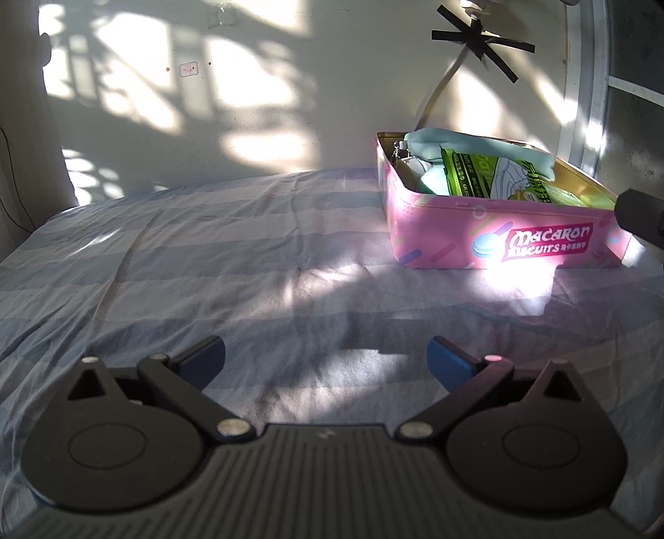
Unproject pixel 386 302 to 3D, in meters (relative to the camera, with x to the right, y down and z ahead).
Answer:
(0.049, 0.028, 0.240)

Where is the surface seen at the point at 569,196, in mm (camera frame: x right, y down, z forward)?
(310, -88, 293)

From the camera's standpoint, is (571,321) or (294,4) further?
(294,4)

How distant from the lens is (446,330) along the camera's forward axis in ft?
0.69

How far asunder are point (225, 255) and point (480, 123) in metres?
0.52

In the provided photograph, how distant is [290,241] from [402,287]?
131 mm

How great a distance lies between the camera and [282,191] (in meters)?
0.45

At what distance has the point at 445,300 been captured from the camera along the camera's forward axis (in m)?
0.24

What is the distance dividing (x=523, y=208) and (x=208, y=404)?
0.878ft

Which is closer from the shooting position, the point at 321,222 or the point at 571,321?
the point at 571,321

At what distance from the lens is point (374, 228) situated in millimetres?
337

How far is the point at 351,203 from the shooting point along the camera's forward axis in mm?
395

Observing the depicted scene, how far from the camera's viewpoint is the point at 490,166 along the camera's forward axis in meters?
0.29

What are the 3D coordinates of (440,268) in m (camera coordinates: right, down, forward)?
(0.106, 0.002, 0.268)

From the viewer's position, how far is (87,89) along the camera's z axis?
0.39m

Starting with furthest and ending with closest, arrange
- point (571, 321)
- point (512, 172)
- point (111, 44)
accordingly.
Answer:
point (111, 44) > point (512, 172) > point (571, 321)

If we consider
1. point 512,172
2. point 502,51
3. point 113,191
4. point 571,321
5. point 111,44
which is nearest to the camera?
point 571,321

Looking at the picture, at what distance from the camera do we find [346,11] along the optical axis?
37.3 centimetres

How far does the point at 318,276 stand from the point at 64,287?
0.32m

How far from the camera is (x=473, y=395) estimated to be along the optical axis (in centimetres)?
7.1

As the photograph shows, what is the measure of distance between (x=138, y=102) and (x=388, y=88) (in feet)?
1.47

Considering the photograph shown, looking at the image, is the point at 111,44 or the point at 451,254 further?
the point at 111,44

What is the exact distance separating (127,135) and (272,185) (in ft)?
1.03
